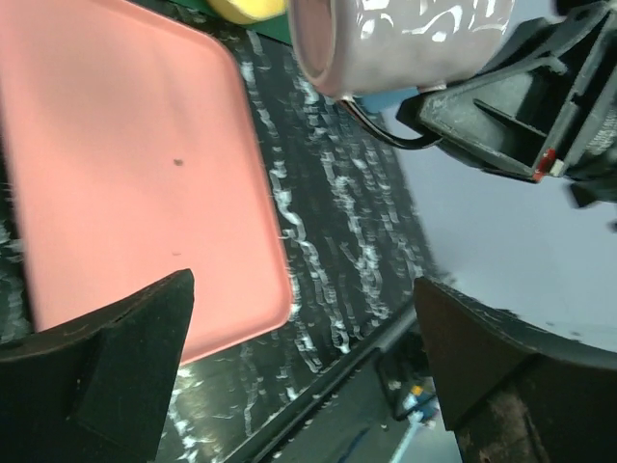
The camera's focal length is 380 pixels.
Where along the depth axis is the tray @ column 126, row 184, counting from the camera?
29 cm
Tell me the distance from the viewpoint to the mug @ column 405, row 40.
17 cm
How far does the surface at column 315, row 391 sit from the mug @ column 405, row 40?
34 cm
whats closer to the camera the surface at column 176, row 23 or the surface at column 496, row 357
the surface at column 496, row 357
Is the surface at column 149, row 371 or is the surface at column 53, row 112 the farther one from the camera?
the surface at column 53, row 112
Estimate the true distance between the surface at column 496, row 357 and the tray @ column 126, row 184.
28 cm
Based on this photo, what's the distance between the surface at column 130, row 307 and the surface at column 226, row 238?
25 cm
